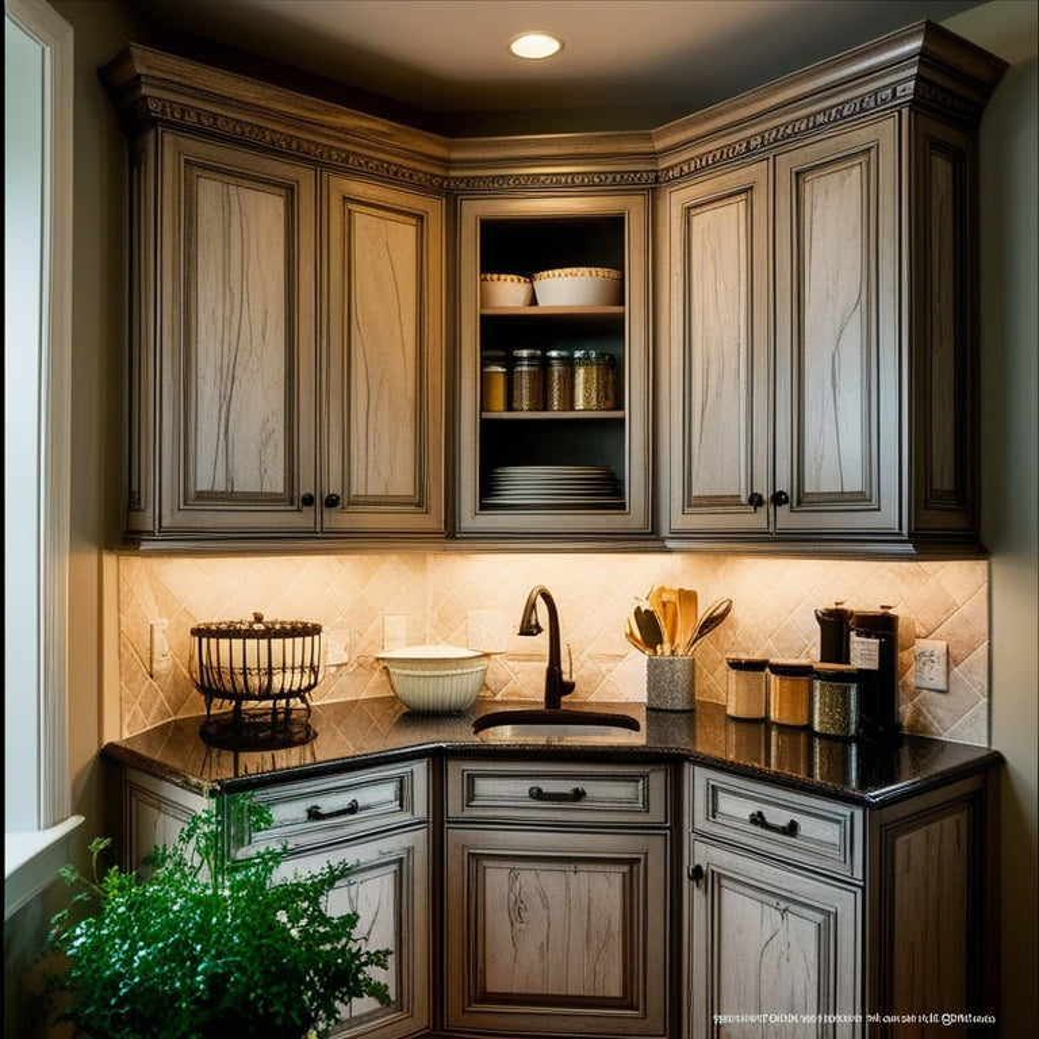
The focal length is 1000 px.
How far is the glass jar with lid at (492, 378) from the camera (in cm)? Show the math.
Opposite edges: (494, 350), (494, 413)
Real size ≈ 17.3 cm
Apparent size = 413 − 350 = 63 px
Depth = focal length × real size / apparent size = 1000 × 17.3 / 63 = 274.6 cm
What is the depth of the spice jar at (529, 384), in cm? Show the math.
Opposite edges: (527, 349), (527, 412)
Real size ≈ 17.4 cm
Apparent size = 412 − 349 = 63 px
Depth = focal length × real size / apparent size = 1000 × 17.4 / 63 = 276.2 cm
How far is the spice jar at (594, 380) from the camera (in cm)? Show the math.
Opposite edges: (594, 350), (594, 411)
Real size ≈ 16.8 cm
Apparent size = 411 − 350 = 61 px
Depth = focal length × real size / apparent size = 1000 × 16.8 / 61 = 275.4 cm
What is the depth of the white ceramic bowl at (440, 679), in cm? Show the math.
Opposite edges: (376, 659), (490, 659)
Real size ≈ 30.4 cm
Apparent size = 490 − 376 = 114 px
Depth = focal length × real size / apparent size = 1000 × 30.4 / 114 = 266.7 cm
